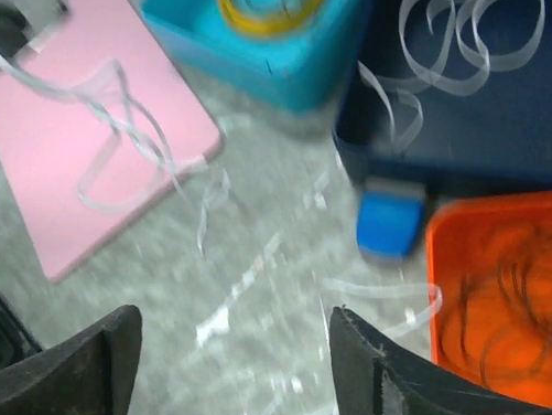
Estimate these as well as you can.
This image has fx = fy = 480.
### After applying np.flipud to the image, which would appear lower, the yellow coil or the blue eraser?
The yellow coil

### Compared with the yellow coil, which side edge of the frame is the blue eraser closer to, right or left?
Right

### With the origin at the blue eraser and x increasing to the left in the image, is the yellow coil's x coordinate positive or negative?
Positive

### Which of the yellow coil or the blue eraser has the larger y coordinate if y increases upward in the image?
The yellow coil

